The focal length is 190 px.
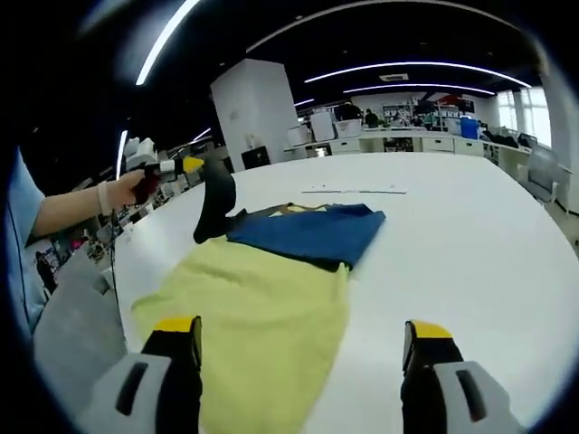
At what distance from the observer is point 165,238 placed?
0.548m

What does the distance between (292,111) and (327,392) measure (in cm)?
366.4

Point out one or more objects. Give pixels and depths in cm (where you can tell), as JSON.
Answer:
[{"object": "blue cloth", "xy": [307, 233], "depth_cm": 31.7}, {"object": "white table", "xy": [470, 234]}, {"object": "yellow-green sheet", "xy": [262, 308], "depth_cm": 20.4}, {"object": "thin pale strip", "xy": [352, 191], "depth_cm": 47.2}, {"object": "white pillar", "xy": [258, 108], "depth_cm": 243.1}]

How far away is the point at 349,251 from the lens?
24.3 centimetres

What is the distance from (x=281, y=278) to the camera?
0.236 metres

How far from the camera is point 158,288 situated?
288 millimetres

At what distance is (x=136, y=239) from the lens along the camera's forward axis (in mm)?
696

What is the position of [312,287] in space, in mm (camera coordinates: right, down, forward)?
(15, 64, 211)

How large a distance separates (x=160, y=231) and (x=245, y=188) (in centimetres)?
42.4

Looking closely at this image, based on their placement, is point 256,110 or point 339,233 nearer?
point 339,233

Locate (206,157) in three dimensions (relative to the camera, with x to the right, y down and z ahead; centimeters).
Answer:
(-19.4, -15.4, 34.3)

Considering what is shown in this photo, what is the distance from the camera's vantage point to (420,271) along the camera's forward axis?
0.192 metres

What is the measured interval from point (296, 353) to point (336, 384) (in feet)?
0.159

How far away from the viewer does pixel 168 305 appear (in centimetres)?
24.2

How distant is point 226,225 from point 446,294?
0.449m

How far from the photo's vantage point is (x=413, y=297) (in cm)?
16.2

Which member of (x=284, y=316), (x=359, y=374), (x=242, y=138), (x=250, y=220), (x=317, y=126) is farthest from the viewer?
(x=242, y=138)

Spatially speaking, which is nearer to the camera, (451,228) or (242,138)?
(451,228)
